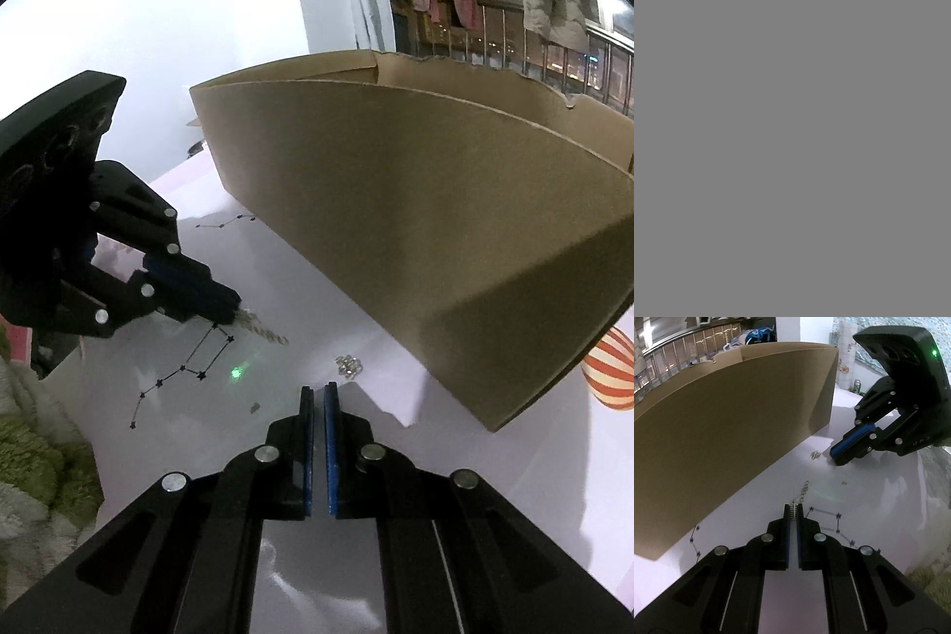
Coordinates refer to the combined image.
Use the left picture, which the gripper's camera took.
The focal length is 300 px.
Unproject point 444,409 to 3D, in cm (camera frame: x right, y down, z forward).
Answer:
(5.5, 3.9, 11.6)

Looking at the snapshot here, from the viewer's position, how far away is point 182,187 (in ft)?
1.012

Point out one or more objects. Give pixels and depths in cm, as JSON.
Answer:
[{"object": "white table", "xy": [514, 487], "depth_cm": 8.9}]

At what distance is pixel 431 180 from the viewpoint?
0.065 m

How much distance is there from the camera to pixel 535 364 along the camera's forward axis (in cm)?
6.6

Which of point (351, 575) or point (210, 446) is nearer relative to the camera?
point (351, 575)

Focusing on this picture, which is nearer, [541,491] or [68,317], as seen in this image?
[541,491]

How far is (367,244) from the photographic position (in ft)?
0.363

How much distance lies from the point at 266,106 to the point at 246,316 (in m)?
0.110

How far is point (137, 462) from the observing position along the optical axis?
125mm

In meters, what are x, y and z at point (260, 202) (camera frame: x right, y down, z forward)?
(-0.039, -0.078, 0.192)

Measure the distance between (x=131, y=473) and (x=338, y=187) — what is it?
0.169 m

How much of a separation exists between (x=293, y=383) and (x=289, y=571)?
3.38 inches

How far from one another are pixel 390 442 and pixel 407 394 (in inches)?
0.90

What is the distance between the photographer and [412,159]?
0.213ft

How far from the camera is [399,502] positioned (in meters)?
0.059

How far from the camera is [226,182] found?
239 mm
